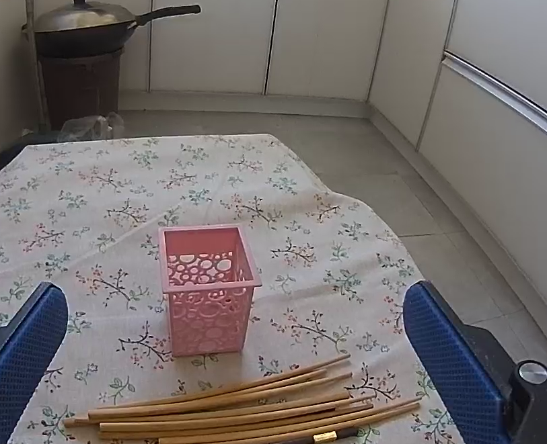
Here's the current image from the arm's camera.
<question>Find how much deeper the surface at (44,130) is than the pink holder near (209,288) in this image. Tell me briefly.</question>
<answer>Approximately 67.3cm.</answer>
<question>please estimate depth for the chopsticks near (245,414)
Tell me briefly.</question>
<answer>Roughly 33.5cm from the viewpoint.</answer>
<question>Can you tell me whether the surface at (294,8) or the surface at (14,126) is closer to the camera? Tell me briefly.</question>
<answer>Should be the surface at (14,126).</answer>
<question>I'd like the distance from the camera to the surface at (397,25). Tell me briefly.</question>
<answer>126.5cm from the camera.</answer>
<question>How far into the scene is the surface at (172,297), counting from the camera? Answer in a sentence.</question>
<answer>It's 31.9cm away.</answer>
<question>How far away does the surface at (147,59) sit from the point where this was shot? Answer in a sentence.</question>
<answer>It's 125.7cm away.</answer>
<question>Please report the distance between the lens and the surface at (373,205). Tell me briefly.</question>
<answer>About 112.6cm from the camera.</answer>
